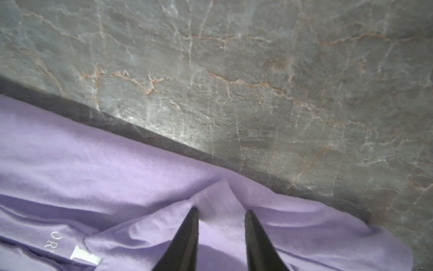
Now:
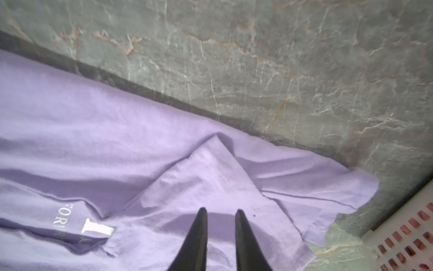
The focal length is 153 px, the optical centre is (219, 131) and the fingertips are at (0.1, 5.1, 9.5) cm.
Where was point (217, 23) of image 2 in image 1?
[248, 62]
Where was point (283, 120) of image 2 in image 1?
[321, 168]
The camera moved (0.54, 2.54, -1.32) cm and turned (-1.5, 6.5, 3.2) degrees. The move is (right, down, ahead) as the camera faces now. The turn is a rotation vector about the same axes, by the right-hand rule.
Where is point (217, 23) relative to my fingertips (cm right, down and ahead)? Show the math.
In image 1: (248, 62)
Lens distortion: small, but non-square pixels can throw off triangulation
Depth ≈ 9.3 cm
Right of the camera ≈ -0.1 cm
Down from the camera ≈ -6.1 cm
Offset = (right, down, depth) - fingertips = (-0.1, -6.1, 9.3) - (0.1, 5.1, 9.5) = (-0.2, -11.2, -0.2) cm
Is that point where the fingertips would close? no
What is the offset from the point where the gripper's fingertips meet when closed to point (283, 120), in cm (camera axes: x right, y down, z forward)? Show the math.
In image 1: (321, 168)
Lens distortion: small
With the camera's turn undone = (321, 168) rotated by (1.5, -6.5, -3.2) degrees = (299, 157)
Parallax in y = 157 - 120 = 37 px
Pixels from centre = 157 - 131 = 26 px
Depth = (focal length * move down - pixels from centre * move ahead) / parallax = (153 * 2.54 - 26 * (-1.32)) / 37 = (388.62 - (-34.32)) / 37 = 422.94 / 37 = 11.4 cm
Right of the camera = (x - centre x) * depth / focal length = (283 - 219) * 11.4 / 153 = 4.8 cm
Down from the camera = (y - centre y) * depth / focal length = (120 - 131) * 11.4 / 153 = -0.8 cm
Offset = (right, down, depth) - fingertips = (4.8, -0.8, 11.4) - (0.1, 5.1, 9.5) = (4.7, -5.9, 1.9) cm
Is that point where the fingertips would close? no
